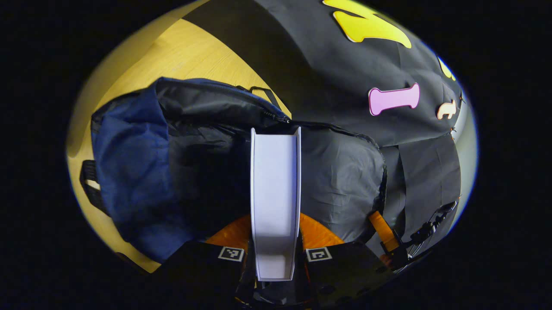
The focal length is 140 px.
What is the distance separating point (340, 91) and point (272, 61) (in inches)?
10.20

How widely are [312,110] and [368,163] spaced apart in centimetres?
46.8

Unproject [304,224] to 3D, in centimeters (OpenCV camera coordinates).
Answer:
(2.7, 6.9, 10.9)

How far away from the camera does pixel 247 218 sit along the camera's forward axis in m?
0.122

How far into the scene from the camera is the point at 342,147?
0.148 meters

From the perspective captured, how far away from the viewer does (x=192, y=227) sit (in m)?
0.136

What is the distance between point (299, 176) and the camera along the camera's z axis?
102 mm

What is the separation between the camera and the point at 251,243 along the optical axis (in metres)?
0.080

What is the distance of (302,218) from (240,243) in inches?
2.60

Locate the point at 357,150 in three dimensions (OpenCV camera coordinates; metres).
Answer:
(0.103, -0.010, 0.151)

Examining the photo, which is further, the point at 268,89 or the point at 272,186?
the point at 268,89

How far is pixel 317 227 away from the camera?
102 millimetres

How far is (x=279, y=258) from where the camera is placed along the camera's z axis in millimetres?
92

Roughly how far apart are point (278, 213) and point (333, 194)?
0.079 m

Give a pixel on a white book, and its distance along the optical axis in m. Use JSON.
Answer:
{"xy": [275, 189], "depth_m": 0.103}

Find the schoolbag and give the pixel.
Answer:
[129, 172]

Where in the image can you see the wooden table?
(181, 56)

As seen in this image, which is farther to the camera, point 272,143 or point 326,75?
point 326,75

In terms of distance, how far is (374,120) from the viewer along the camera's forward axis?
0.483 meters

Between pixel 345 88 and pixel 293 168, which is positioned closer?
pixel 293 168
